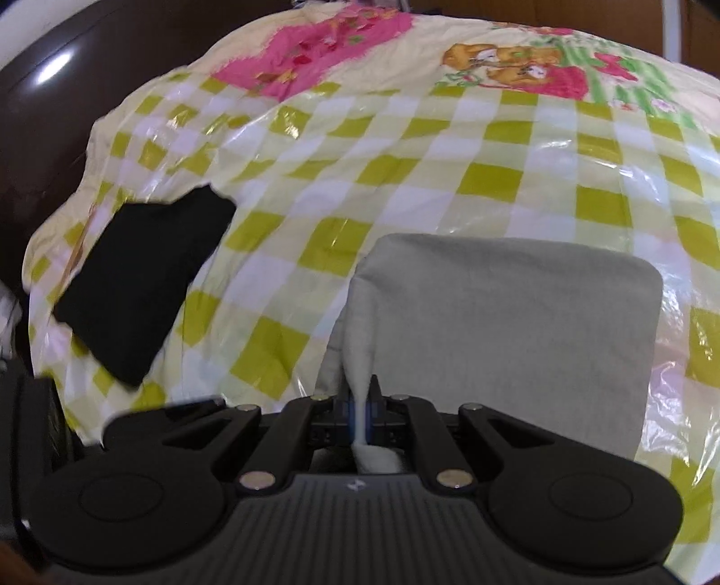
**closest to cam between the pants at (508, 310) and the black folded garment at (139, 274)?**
The pants.

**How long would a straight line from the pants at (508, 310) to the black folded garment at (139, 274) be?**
About 364 millimetres.

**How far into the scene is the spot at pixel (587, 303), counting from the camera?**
About 158 millimetres.

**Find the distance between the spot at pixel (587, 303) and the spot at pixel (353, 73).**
About 644 millimetres.

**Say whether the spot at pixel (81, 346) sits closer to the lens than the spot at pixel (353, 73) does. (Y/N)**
Y.

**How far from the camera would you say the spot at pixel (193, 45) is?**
About 706 millimetres.

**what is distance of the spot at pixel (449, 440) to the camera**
About 73 millimetres.

